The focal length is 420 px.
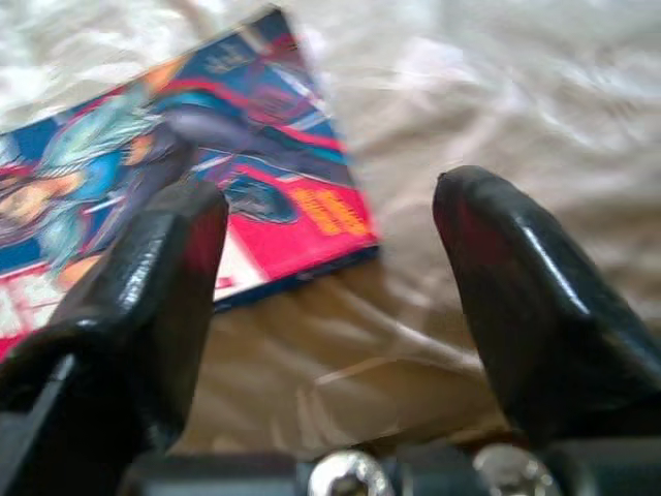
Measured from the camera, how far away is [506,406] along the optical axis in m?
0.078

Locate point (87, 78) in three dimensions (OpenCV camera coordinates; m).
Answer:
(-0.157, -0.108, 0.266)

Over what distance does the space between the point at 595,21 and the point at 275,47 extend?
16.7cm

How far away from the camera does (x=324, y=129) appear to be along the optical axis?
19.5 cm

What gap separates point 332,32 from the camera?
9.49 inches

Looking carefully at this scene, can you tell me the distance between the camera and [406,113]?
204 mm

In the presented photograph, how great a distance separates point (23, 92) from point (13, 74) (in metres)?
0.026

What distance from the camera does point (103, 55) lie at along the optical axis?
0.897 feet

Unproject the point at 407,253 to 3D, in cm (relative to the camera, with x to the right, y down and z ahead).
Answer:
(3.4, 0.4, 17.8)

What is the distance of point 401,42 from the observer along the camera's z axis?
227 mm

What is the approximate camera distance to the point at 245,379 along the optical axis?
0.177 metres

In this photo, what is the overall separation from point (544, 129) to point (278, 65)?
136 mm

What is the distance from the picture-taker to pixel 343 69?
225 millimetres

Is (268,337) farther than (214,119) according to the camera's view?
No

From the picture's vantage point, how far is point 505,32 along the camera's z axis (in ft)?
0.713

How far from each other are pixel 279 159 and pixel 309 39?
95 millimetres

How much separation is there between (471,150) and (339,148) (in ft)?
0.202

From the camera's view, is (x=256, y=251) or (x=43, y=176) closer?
(x=256, y=251)

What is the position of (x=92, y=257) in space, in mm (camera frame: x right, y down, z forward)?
(-111, 7, 192)

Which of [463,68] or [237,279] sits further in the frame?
[463,68]

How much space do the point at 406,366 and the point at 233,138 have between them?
0.443 ft
